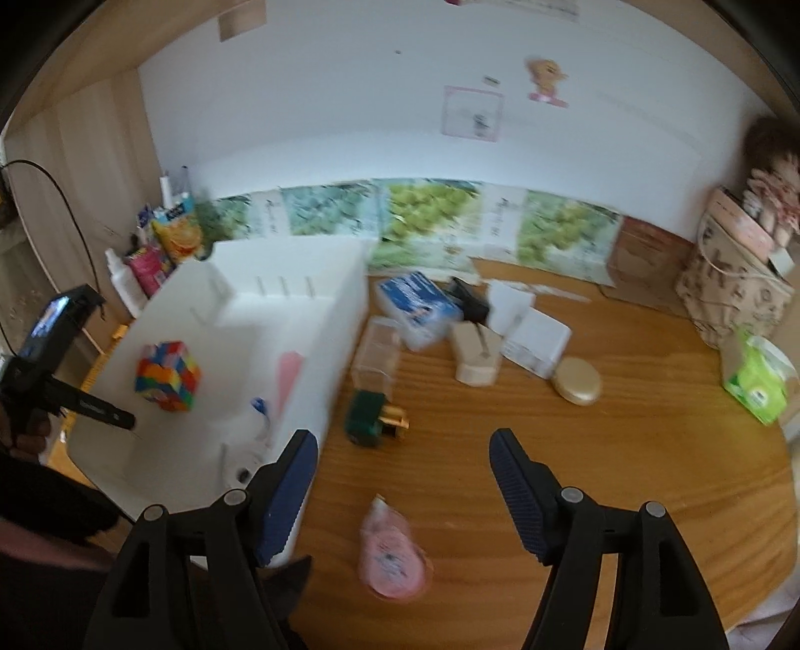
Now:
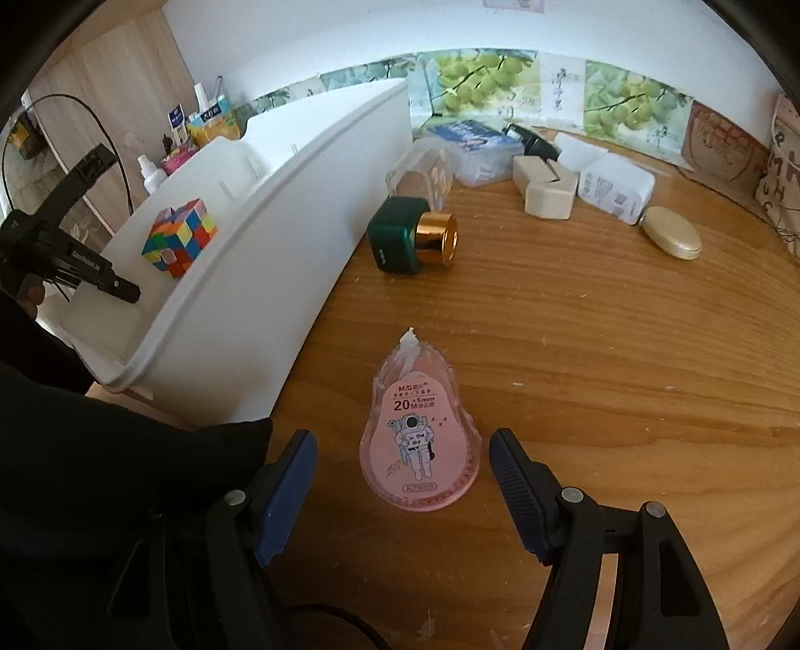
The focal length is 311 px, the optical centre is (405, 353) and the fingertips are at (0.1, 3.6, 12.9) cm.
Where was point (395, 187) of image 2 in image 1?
[360, 380]
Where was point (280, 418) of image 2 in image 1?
[297, 551]
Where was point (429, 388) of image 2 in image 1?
[396, 537]
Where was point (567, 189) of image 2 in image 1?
[492, 365]
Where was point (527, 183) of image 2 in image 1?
[460, 359]
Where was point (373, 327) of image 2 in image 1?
[351, 488]
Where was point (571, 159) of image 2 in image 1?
[499, 321]
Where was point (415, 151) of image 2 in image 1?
[374, 339]
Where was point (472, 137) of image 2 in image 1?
[419, 303]
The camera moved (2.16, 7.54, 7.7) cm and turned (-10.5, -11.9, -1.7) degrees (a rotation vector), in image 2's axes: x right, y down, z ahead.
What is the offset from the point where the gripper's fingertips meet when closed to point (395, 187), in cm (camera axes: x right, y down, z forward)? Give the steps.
In image 1: (360, 380)
Lens distortion: too large to triangulate
Depth ≈ 17.3 cm
Right of the camera ≈ -0.6 cm
Down from the camera ≈ -10.3 cm
Offset = (right, down, depth) − fingertips = (-0.6, -10.3, 17.3) − (0.1, 3.6, 12.9) = (-0.7, -13.9, 4.4) cm
Would the fingertips close on that exact spot? no
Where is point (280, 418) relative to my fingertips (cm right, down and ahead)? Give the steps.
In image 1: (297, 551)
Lens distortion: too large to triangulate
Depth ≈ 14.8 cm
Right of the camera ≈ -6.4 cm
Down from the camera ≈ 3.4 cm
Offset = (right, down, depth) − fingertips = (-6.4, 3.4, 14.8) − (0.1, 3.6, 12.9) = (-6.5, -0.2, 1.9) cm
Would the fingertips close on that exact spot? no
